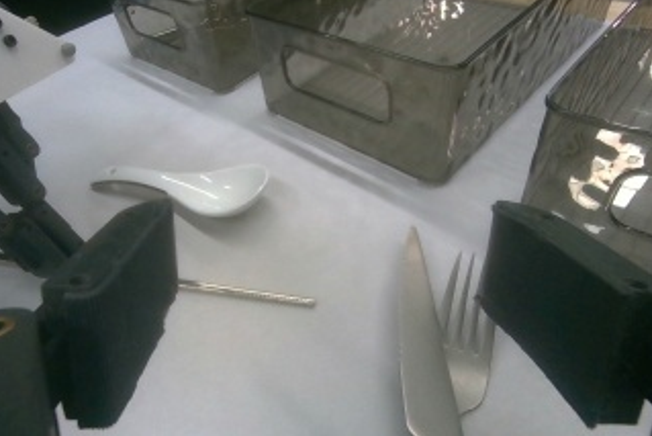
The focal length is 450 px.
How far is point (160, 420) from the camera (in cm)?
18.2
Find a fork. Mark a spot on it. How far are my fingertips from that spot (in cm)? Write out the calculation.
Where the fingertips would meet: pixel (324, 220), depth: about 11.2 cm
Fork: pixel (469, 340), depth: about 18.8 cm
Forward = object depth - fingertip depth = 18.8 - 11.2 = 7.6 cm
Right of the fingertips: about 6.7 cm
Down from the fingertips: about 5.6 cm
Total distance = sqrt(forward^2 + right^2 + down^2) = sqrt(7.6^2 + 6.7^2 + 5.6^2) = 11.6 cm
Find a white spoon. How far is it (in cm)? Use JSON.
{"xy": [219, 193], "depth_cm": 27.1}
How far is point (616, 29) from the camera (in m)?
0.218
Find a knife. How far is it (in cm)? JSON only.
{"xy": [426, 383], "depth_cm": 16.8}
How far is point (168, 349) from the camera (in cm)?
20.5
